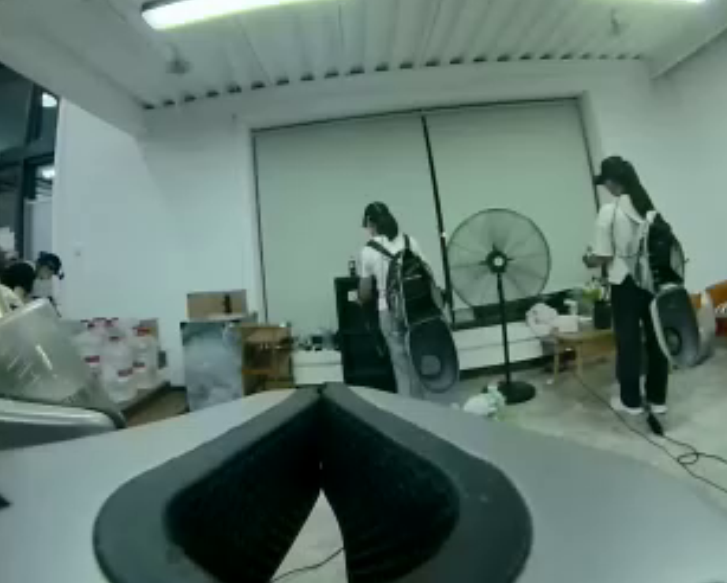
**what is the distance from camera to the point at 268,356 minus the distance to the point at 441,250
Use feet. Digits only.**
-2.2

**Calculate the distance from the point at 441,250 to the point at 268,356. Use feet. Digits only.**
5.8

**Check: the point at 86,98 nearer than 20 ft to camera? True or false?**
True.

